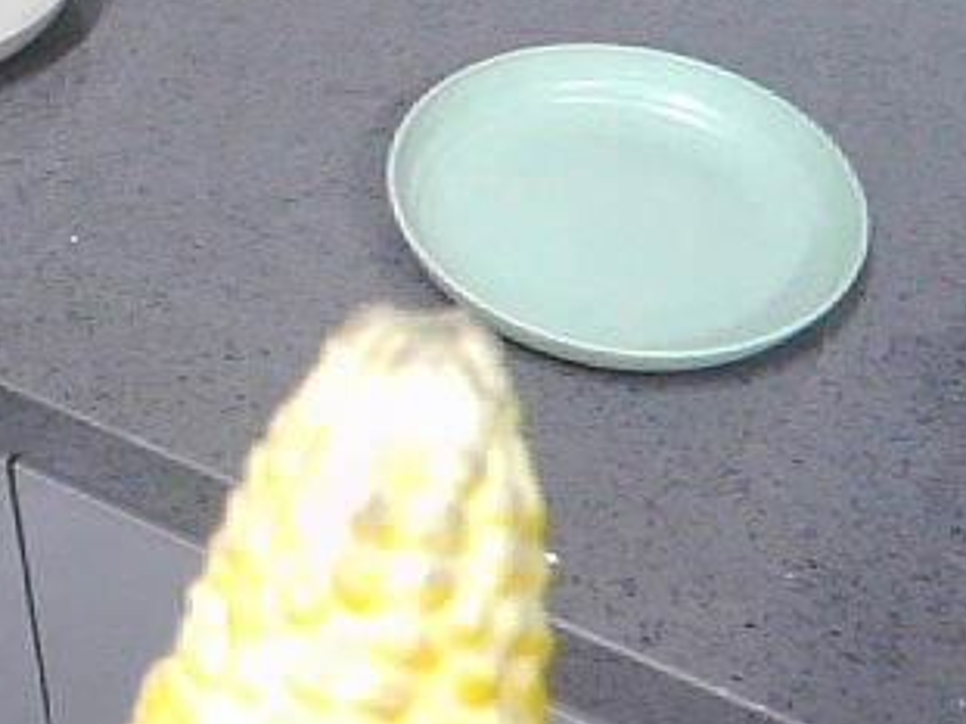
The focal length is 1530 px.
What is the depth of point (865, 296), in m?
0.65
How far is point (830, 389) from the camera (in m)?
0.62
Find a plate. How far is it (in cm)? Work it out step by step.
Position in the image: (625, 203)
Edge pixels: (392, 206), (865, 206)
Size in pixels = 865 - 392 = 473 px
Real size ~ 19.9 cm
Distance = focal length * real size / size in pixels = 1530 * 19.9 / 473 = 64.4 cm
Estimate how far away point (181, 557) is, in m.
0.63
